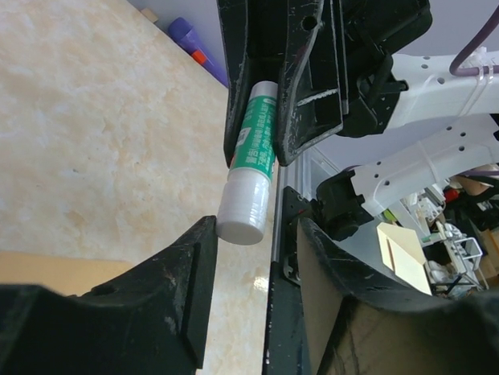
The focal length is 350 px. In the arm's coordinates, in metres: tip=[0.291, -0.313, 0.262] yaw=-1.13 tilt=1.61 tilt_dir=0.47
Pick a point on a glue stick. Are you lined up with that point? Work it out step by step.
Glue stick: pixel (243, 209)
Going straight down, the gripper lands at: (60, 358)
Gap right in the image ≈ -0.014 m (measured in the arm's xy plane; from this camera angle, the point appears right of the landing spot)
Gap up in the image ≈ -0.003 m
Image right, in the arm's axes = (cos(yaw), sin(yaw)) = (cos(-1.13), sin(-1.13)) = (0.427, -0.904)
Image up, in the arm's axes = (-sin(yaw), cos(yaw)) = (0.904, 0.427)
Move = gap right · image right + gap up · image up = -0.014 · (0.427, -0.904) + (-0.003) · (0.904, 0.427) = (-0.009, 0.011) m
New position = tip + move = (0.291, -0.313) + (-0.009, 0.011) = (0.282, -0.302) m
Distance to move = √((-0.009)² + 0.011²) = 0.014 m
Lined up (within 0.02 m)? 0.014 < 0.02, so yes
